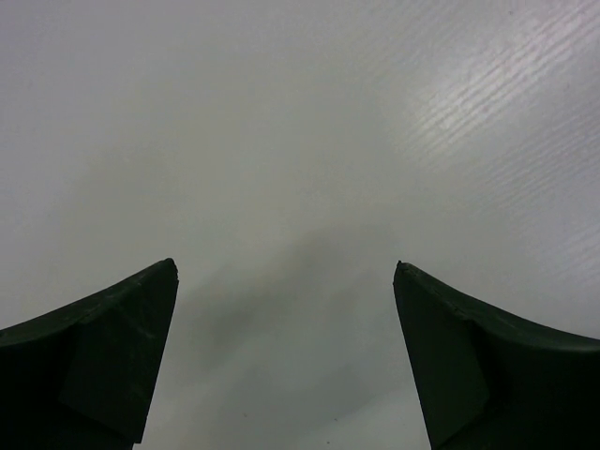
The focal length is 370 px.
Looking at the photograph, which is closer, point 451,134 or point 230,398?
point 451,134

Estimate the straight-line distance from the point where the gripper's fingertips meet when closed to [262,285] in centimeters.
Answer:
8.3

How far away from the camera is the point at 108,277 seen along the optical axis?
0.26 m

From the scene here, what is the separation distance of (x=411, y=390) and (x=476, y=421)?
0.473ft

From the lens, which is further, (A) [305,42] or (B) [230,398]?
(B) [230,398]

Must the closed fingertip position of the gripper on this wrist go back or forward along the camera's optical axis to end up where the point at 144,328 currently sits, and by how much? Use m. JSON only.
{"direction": "back", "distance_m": 0.032}

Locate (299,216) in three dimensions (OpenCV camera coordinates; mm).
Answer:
(-2, -6, 218)

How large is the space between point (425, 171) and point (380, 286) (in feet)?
0.23

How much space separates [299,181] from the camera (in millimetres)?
217

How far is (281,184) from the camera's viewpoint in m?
0.22

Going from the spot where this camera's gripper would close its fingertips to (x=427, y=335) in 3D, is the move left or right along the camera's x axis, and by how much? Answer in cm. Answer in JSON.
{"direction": "right", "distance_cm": 4.4}

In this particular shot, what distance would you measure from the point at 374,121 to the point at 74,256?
0.23 m

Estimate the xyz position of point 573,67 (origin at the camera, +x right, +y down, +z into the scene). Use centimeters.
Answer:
(13.2, -7.7, 17.8)

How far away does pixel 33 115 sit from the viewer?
0.849 feet

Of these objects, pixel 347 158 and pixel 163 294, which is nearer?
pixel 163 294

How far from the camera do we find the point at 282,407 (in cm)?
23.5

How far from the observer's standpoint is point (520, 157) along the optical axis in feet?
0.61

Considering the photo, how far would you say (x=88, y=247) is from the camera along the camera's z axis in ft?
0.85

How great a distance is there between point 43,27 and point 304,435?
32.2cm

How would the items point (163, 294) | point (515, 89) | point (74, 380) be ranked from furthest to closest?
point (515, 89), point (163, 294), point (74, 380)

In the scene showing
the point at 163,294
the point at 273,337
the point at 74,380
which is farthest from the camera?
the point at 273,337

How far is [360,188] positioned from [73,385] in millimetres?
163

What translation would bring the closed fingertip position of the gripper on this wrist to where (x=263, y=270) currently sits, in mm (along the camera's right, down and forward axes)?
(-18, 9, 78)

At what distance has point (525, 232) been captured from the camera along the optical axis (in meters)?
0.19

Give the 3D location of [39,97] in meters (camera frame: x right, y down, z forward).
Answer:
(-0.185, -0.090, 0.256)

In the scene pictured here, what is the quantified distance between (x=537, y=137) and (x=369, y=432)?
0.19 metres

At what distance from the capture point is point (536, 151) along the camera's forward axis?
18.5 centimetres
